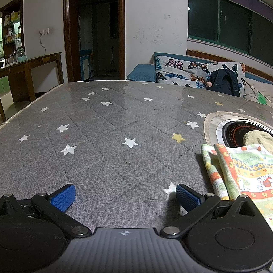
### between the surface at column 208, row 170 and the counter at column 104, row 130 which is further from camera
The counter at column 104, row 130 is further away.

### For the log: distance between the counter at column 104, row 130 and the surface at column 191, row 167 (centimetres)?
The distance is about 14.8 cm.

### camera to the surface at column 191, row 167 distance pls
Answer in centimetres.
Somewhere near 19.1 cm.

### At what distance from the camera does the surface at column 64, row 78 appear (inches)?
Its depth is about 81.9 in.

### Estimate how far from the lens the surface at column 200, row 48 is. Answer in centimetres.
It's about 197.4 cm away.

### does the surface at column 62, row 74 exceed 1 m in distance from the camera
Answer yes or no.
Yes

